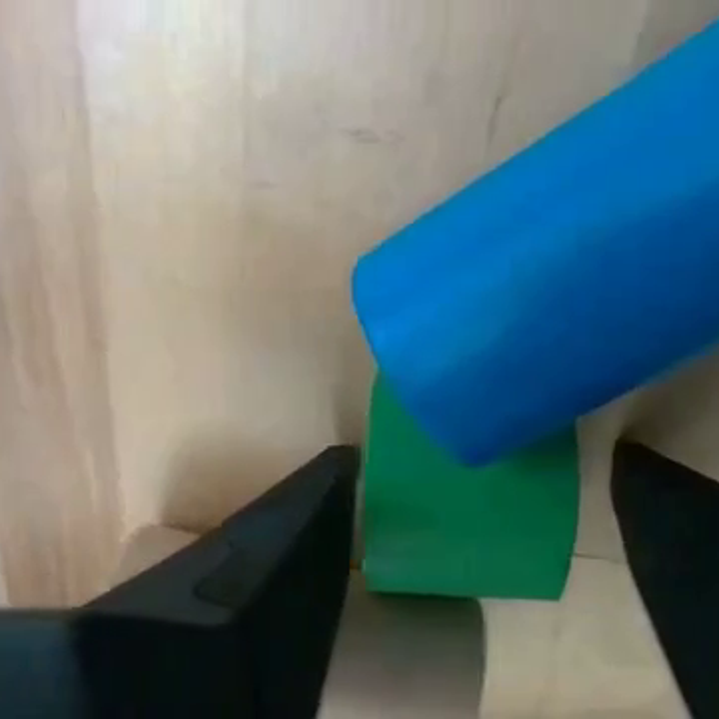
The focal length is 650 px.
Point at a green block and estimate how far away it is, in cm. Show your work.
Location: (462, 530)
Edge pixels: (363, 480), (578, 497)
Size in the image = √((578 - 363)² + (497 - 480)²) = 216 px
Physical size ≈ 2.7 cm
Depth = focal length · physical size / size in the image = 650 · 2.7 / 216 = 8.1 cm
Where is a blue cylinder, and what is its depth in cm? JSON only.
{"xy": [694, 220], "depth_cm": 5.7}
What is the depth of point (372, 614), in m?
0.10
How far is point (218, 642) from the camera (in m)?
0.05
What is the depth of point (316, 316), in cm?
9.4
